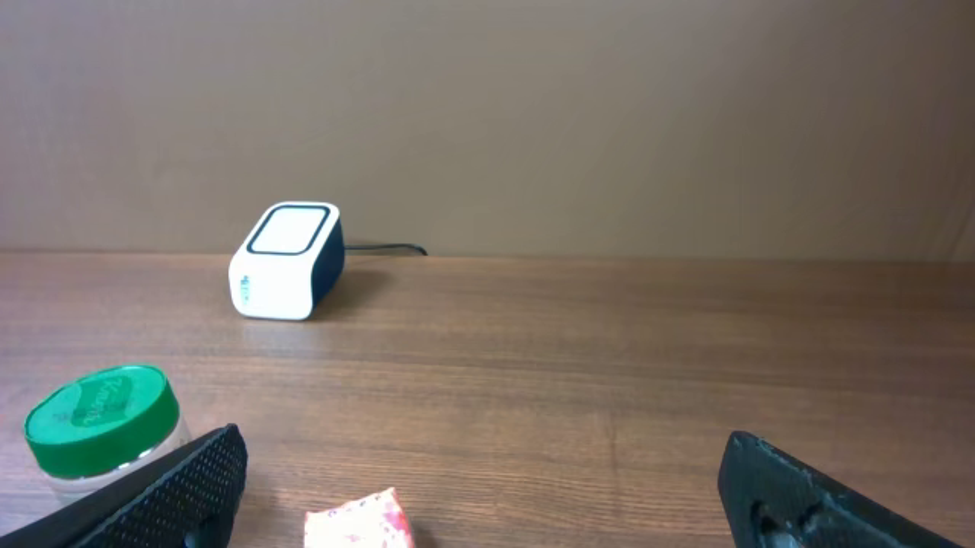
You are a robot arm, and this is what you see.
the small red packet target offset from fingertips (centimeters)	6.0 to the left, 15.4 down and 10.5 forward
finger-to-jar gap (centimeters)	25.2
